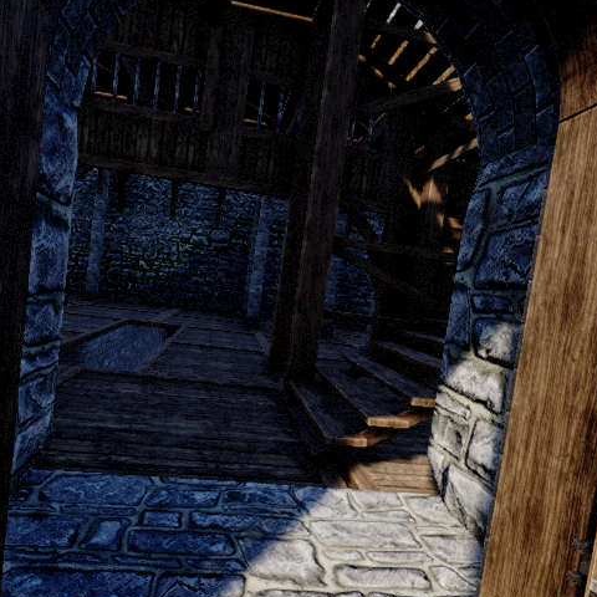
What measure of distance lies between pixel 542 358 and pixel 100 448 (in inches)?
121

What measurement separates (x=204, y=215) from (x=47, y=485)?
16815 millimetres

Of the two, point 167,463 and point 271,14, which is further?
point 271,14

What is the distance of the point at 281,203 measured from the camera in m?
18.8

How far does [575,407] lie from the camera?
124 cm

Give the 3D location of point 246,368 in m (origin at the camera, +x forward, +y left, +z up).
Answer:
(6.76, 0.91, -1.21)

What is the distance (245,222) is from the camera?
1852cm

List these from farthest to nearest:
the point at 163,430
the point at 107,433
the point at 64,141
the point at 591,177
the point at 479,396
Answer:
1. the point at 163,430
2. the point at 107,433
3. the point at 479,396
4. the point at 64,141
5. the point at 591,177

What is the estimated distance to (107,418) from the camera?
3.66 meters

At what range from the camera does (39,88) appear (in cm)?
113

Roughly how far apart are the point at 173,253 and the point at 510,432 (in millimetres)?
17936

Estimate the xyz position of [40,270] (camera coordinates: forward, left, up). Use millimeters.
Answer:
(2219, 1494, 160)

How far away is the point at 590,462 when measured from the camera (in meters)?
1.17

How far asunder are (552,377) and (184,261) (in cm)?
1794

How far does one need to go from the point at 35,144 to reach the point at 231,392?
4.38 metres

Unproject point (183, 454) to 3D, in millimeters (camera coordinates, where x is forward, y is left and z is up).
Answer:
(3141, 945, -1271)

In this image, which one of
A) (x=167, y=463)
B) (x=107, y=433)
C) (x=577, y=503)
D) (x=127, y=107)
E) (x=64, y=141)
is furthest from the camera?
(x=127, y=107)

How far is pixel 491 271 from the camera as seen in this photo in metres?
2.72

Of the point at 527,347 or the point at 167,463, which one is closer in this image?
the point at 527,347

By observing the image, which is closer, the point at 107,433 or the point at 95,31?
the point at 95,31

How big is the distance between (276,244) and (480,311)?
53.9ft

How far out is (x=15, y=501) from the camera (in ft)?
7.02

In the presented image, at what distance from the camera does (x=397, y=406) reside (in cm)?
569
